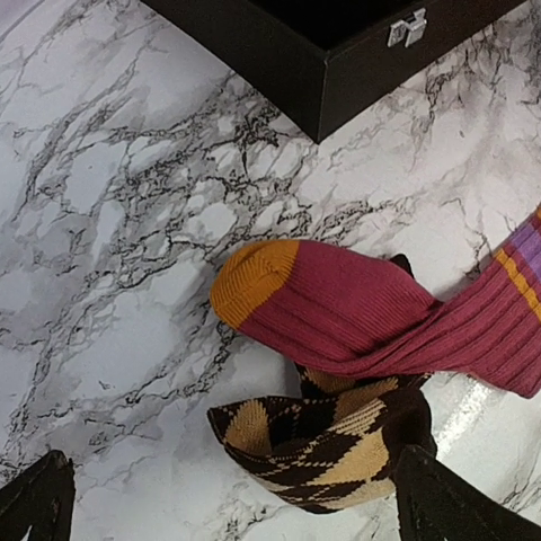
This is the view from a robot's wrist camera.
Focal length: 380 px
What is the Euclidean distance from the gripper fingertips to the argyle sock @ (325, 445)?
Roughly 6.4 cm.
Would the hand remain short of the magenta-red sock @ (347, 310) following a 5 cm forward move along its axis?
Yep.
What side-to-side motion aligns the claw with the magenta-red sock @ (347, 310)?
Right 5.5 cm.
